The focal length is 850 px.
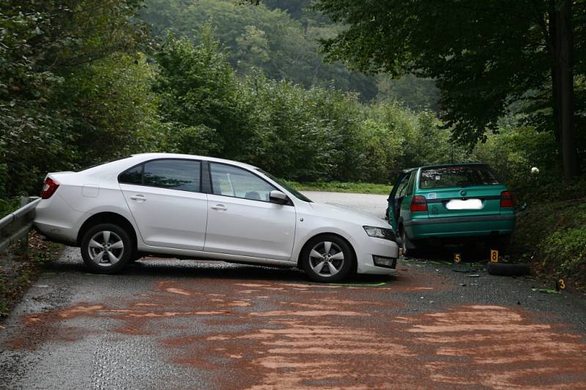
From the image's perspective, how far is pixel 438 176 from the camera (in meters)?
14.3

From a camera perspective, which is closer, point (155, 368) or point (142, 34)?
point (155, 368)

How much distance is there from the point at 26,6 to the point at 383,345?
10.4 metres

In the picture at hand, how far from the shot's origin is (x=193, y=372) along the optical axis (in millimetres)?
6105

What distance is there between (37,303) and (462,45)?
13328 mm

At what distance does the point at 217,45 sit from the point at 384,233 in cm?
3123

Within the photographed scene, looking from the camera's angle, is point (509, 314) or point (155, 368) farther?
point (509, 314)

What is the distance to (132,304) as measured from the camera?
8719 millimetres

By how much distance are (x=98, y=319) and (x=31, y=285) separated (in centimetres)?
216

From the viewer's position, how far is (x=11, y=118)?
12.7 meters

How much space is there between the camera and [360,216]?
11.3 metres

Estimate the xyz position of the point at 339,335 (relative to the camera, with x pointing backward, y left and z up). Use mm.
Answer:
(-7438, -409, -1236)

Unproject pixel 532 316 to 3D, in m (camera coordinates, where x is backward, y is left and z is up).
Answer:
(-8.65, -2.44, -1.24)

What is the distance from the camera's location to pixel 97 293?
9336mm

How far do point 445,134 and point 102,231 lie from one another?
50091 mm

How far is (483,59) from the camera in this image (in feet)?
64.1

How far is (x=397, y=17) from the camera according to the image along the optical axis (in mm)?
18109

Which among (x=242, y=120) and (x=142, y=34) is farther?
(x=242, y=120)

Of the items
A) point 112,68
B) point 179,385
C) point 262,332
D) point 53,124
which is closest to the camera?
point 179,385

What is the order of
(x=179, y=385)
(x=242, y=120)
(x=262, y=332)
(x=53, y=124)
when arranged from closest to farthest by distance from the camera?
(x=179, y=385) → (x=262, y=332) → (x=53, y=124) → (x=242, y=120)

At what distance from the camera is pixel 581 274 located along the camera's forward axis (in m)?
11.2

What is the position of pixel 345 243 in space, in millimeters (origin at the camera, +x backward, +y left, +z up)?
(-10930, -676, -624)

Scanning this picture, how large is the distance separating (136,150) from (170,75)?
1889cm
